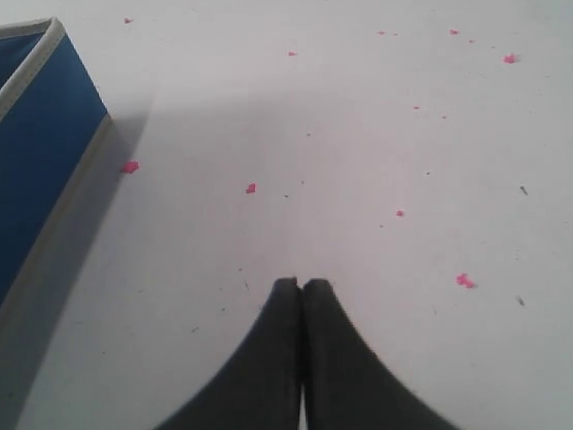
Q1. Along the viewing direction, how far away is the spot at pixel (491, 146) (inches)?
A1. Roughly 12.7 inches.

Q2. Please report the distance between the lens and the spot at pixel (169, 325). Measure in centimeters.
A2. 26.9 centimeters, roughly.

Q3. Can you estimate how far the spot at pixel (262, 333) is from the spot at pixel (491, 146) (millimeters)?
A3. Roughly 275 millimeters.

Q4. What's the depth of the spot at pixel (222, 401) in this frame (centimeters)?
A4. I'd say 7.2 centimeters.

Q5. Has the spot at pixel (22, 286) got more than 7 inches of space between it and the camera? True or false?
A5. True.

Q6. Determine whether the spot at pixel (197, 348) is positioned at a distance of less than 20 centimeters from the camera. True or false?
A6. False.

